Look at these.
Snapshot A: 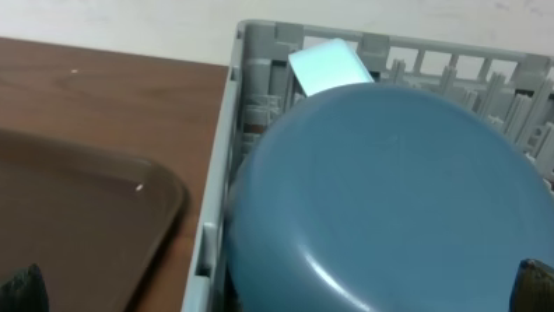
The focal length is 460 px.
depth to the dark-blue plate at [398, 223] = 21.8 cm
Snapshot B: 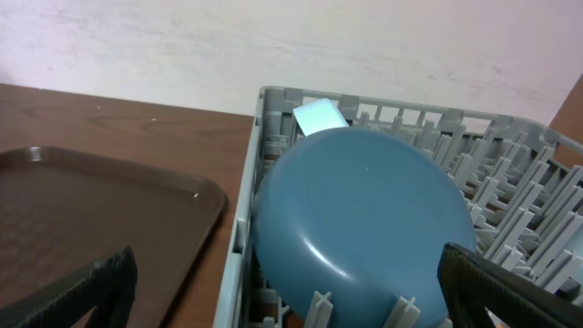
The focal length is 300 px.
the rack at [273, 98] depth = 48.3 cm
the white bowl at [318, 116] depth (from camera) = 34.1 cm
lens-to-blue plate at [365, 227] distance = 20.8 cm
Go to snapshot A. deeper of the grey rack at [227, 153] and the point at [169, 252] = the point at [169, 252]
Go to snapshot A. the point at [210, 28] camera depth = 58.3 cm
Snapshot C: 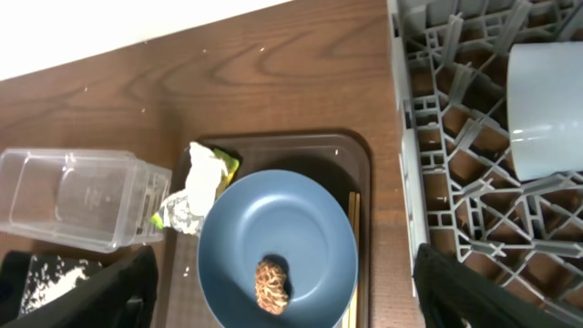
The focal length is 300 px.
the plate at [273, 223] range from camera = 39.5 cm
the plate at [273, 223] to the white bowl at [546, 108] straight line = 30.2 cm
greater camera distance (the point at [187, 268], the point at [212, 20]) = the point at [212, 20]
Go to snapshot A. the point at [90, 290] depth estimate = 28.6 cm
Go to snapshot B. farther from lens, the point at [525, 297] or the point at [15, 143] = the point at [15, 143]
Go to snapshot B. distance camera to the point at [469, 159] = 45.1 cm
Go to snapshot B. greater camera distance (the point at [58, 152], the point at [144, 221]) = the point at [58, 152]
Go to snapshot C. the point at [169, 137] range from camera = 50.1 cm
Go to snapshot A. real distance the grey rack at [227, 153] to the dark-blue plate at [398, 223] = 10.4 cm
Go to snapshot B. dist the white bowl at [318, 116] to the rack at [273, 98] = 16.3 cm
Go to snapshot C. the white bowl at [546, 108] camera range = 21.1 cm
